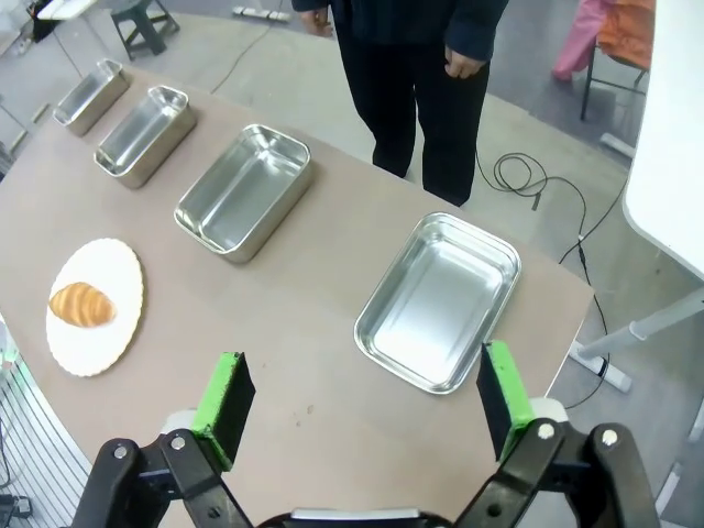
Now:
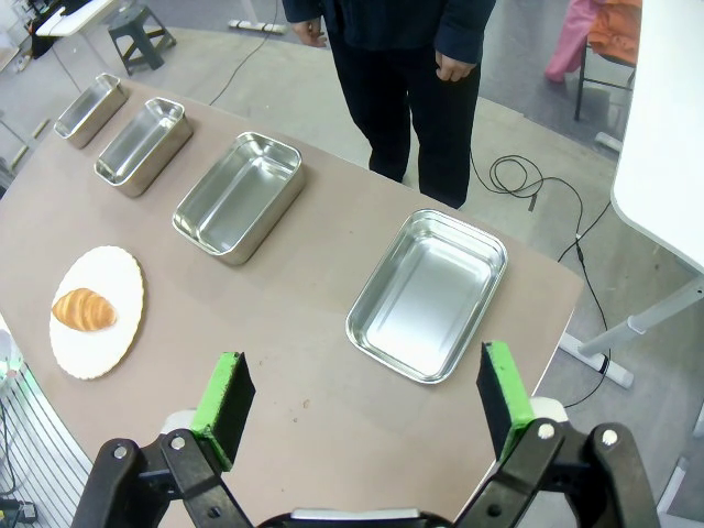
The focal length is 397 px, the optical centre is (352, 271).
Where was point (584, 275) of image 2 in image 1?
[586, 277]
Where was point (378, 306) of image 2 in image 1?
[387, 310]
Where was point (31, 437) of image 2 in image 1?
[26, 430]
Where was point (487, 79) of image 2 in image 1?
[494, 75]
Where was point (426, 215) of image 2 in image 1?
[438, 218]
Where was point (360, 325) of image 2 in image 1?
[367, 330]
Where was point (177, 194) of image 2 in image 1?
[180, 187]
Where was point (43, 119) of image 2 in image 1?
[43, 103]
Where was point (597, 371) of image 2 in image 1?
[596, 374]
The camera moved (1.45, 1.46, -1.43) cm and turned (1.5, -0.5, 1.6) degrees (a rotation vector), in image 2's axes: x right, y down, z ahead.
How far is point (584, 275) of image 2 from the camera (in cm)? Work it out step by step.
Same point in image 1: (586, 277)
Lens distortion: too large to triangulate
Depth by eye ≈ 130.1 cm
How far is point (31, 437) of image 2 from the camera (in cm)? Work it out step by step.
Same point in image 1: (26, 430)
Lens distortion: too large to triangulate
Depth by eye ≈ 60.5 cm
